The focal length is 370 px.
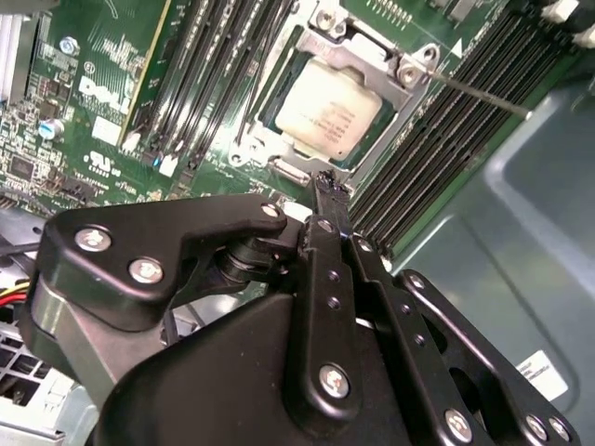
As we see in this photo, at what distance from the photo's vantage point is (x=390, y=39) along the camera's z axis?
0.17 meters

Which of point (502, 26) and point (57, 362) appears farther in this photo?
point (502, 26)

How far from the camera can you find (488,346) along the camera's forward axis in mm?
103

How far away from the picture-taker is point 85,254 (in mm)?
66

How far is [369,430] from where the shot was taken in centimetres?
6.6

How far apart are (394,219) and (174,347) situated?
0.579 feet

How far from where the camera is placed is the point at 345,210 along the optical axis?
0.509 feet

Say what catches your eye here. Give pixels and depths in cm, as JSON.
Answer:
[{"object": "cpu cover", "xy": [372, 65], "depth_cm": 16.5}]

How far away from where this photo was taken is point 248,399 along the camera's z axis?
6.0 cm

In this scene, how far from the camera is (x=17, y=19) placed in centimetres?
15.8

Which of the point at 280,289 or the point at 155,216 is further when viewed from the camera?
the point at 280,289

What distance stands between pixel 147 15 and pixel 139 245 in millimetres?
138

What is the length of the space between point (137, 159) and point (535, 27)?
0.20 metres

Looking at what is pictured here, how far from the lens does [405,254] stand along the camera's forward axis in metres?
0.23

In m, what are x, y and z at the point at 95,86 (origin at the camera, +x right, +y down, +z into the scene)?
(-0.100, -0.067, 0.181)

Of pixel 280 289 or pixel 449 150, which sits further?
pixel 449 150

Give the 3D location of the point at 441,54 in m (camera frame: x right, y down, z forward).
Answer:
(0.069, -0.079, 0.173)

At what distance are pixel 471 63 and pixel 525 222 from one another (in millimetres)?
79
